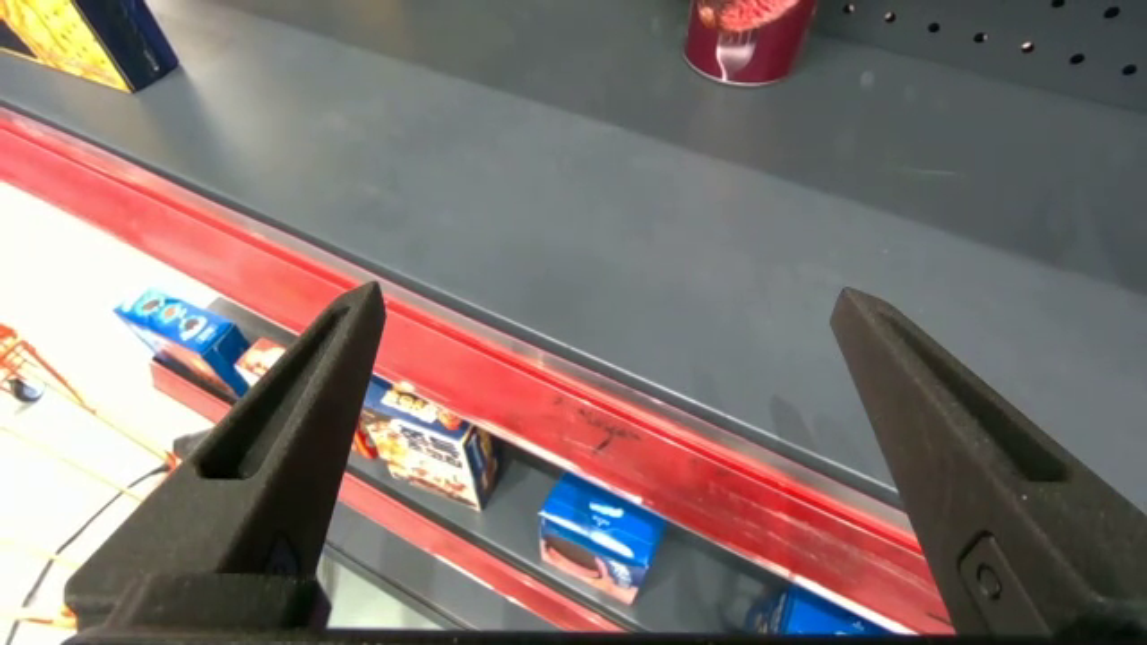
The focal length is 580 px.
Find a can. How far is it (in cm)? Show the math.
Position in the image: (746, 33)
Edges: (685, 43), (802, 43)
Span in pixels = 802 − 685 = 117 px
Physical span ≈ 6.9 cm
Distance = focal length × physical span ÷ span in pixels = 580 × 6.9 ÷ 117 = 34.2 cm
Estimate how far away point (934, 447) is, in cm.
8.9
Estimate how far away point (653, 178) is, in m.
0.310
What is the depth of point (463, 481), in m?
0.555
